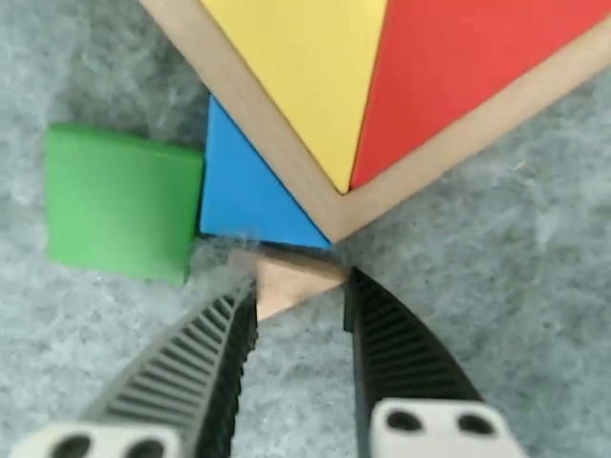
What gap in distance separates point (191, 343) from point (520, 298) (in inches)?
3.54

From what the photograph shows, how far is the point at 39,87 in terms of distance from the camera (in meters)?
0.104

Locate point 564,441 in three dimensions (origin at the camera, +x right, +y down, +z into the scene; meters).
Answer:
(0.092, 0.074, 0.147)

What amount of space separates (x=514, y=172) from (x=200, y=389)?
3.39 inches

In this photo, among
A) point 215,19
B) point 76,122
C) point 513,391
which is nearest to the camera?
point 215,19

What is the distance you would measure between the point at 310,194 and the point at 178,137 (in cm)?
3.6

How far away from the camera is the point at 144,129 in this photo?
10.7cm

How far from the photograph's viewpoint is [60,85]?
10.4 cm

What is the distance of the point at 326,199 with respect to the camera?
100 mm

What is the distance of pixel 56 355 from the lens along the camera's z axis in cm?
13.1

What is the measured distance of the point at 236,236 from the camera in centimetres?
10.5

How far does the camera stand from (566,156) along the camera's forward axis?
104 mm

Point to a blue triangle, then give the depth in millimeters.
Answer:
(249,186), 99 millimeters

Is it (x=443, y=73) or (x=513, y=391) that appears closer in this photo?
(x=443, y=73)

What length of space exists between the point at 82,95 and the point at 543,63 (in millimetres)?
103

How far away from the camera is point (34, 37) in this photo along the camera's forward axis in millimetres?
100

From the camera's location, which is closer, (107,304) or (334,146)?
(334,146)

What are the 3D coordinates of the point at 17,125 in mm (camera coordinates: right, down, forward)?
(-68, -24, 107)

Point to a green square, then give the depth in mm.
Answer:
(119, 200), 98 mm
